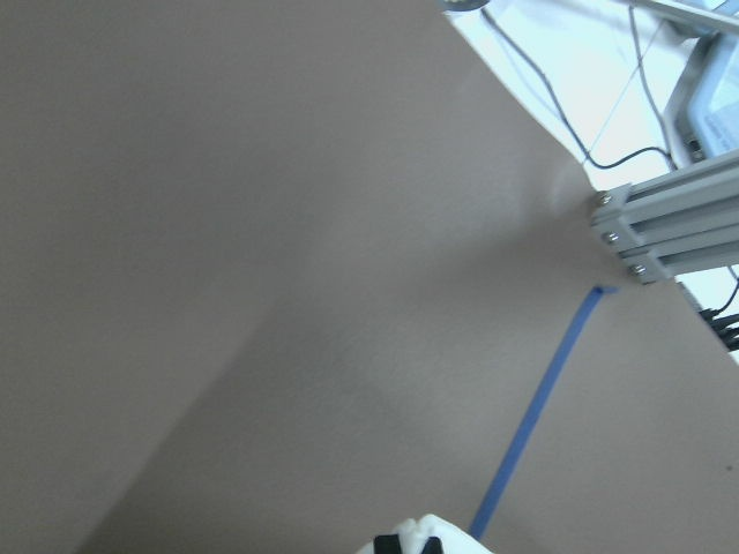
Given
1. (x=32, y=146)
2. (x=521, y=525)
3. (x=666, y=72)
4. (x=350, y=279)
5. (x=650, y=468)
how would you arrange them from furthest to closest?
(x=666, y=72) → (x=650, y=468) → (x=521, y=525) → (x=350, y=279) → (x=32, y=146)

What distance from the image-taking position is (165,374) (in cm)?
22.9

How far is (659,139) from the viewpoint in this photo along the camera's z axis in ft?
1.982

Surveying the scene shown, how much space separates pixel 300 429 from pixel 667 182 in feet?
0.864

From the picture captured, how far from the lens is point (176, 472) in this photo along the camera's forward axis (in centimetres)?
22.5

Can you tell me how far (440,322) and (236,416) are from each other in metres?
0.122

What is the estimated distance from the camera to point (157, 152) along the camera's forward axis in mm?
243

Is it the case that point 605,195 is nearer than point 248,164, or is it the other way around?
point 248,164

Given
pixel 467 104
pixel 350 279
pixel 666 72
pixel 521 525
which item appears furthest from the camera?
pixel 666 72

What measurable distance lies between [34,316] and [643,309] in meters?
0.370

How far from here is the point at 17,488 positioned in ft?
0.651

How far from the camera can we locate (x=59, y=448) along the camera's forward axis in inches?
8.14

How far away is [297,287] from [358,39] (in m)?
0.149

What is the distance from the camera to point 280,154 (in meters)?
0.271

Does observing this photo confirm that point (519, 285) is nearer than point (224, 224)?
No

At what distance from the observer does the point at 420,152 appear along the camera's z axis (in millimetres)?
313

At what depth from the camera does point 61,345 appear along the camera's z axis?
213mm

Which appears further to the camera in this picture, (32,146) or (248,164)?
(248,164)

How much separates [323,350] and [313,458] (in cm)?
5.1

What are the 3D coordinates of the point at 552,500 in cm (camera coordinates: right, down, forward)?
(10.8, 13.1, 31.8)

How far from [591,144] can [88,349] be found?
502 mm

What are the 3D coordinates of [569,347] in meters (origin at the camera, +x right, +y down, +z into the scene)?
(0.128, 0.043, 0.344)

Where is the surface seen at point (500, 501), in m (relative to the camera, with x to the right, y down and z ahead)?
(0.073, 0.124, 0.300)
